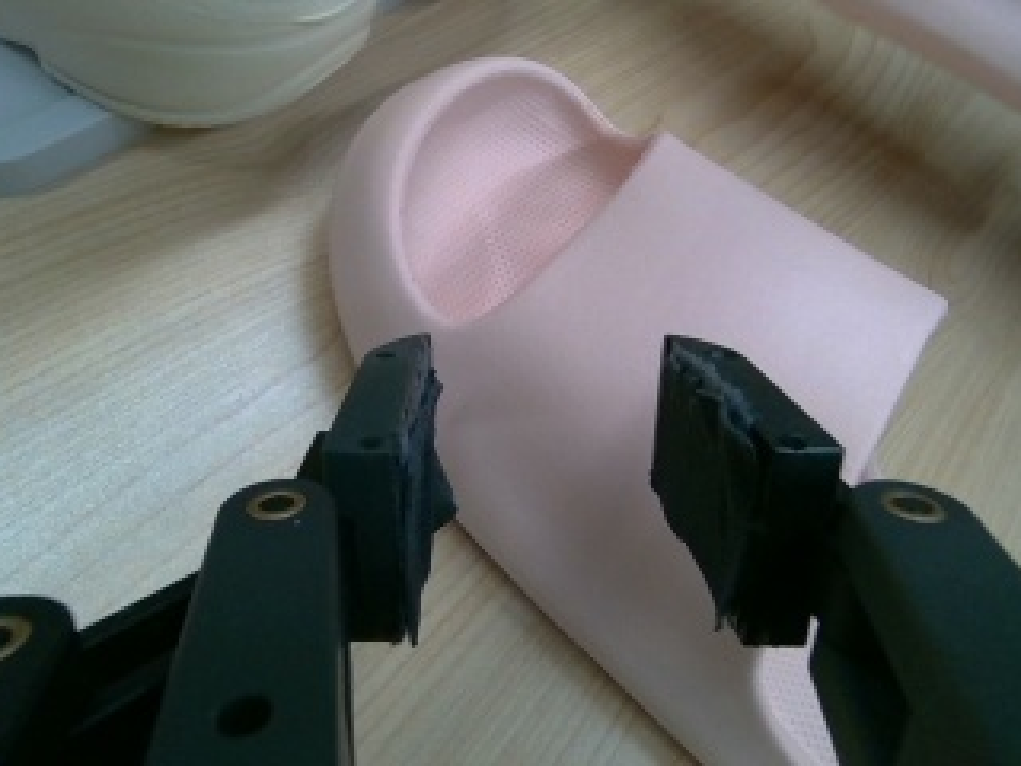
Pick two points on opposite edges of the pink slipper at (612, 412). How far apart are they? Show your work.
True size ≈ 10.6 cm
Endpoints: (513, 579), (748, 187)
Size in the image = √((748 − 513)² + (579 − 187)²) = 457 px
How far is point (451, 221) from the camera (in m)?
0.18
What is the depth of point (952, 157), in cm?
33.8
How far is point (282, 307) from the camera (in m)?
0.17
